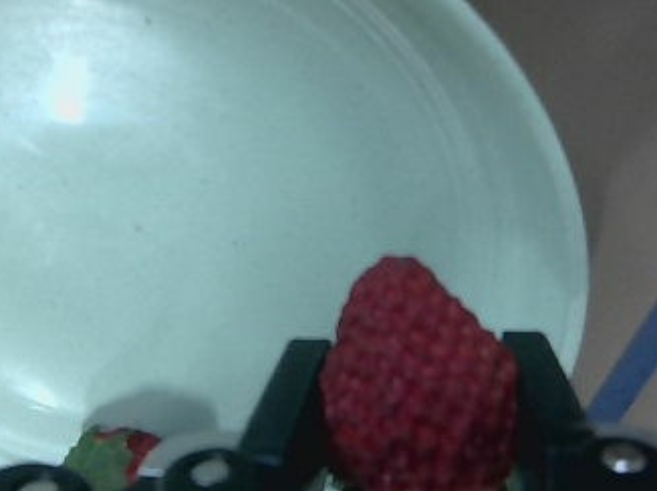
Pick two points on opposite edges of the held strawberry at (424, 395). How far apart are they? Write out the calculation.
Actual size ~ 2.7 cm
Edge pixels: (321, 395), (516, 395)
Size in the image = 516 - 321 = 195 px
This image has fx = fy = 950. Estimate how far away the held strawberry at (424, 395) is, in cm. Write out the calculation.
Depth = focal length * actual size / size in the image = 950 * 2.7 / 195 = 13.2 cm
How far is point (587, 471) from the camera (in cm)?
11.0
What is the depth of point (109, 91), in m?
0.180
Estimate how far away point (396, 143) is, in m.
0.181
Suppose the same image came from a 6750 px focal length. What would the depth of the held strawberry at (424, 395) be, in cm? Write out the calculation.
Depth = focal length * actual size / size in the image = 6750 * 2.7 / 195 = 93.5 cm
